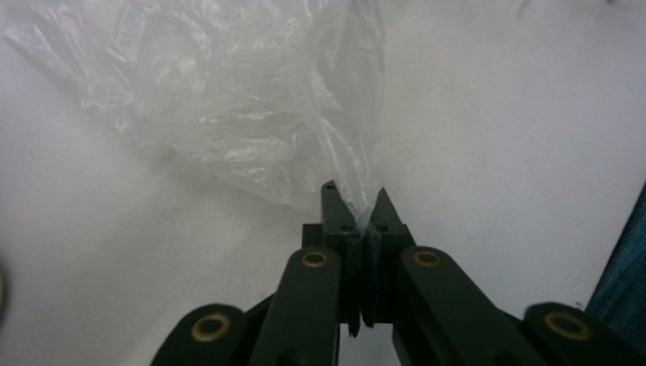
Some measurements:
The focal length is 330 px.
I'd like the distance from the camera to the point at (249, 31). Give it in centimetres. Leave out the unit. 14.4
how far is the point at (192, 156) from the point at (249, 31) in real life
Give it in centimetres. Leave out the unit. 6.5
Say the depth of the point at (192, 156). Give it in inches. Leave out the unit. 4.5
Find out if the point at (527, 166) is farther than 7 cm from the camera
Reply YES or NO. YES
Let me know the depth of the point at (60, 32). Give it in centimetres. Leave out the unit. 14.3
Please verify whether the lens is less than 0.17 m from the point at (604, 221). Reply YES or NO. YES
